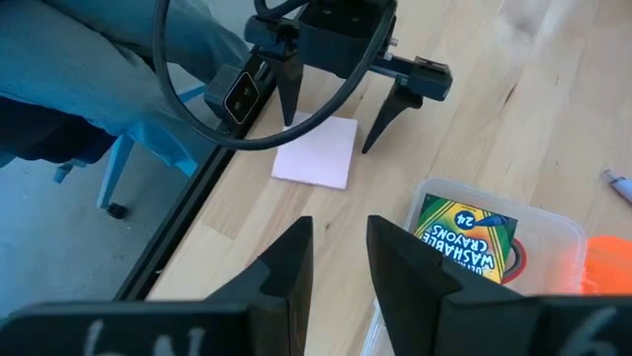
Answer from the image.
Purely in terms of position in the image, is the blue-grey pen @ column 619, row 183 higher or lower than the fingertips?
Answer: Higher
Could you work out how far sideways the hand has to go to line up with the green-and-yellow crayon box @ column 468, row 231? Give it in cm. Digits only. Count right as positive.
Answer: +11
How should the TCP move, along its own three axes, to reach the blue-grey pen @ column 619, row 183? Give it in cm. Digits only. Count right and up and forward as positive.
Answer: (+26, -5, +17)
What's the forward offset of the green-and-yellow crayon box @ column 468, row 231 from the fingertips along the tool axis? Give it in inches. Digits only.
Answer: 5
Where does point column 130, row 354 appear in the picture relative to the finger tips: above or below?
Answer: Below
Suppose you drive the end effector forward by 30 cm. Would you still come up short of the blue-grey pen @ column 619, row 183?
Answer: No
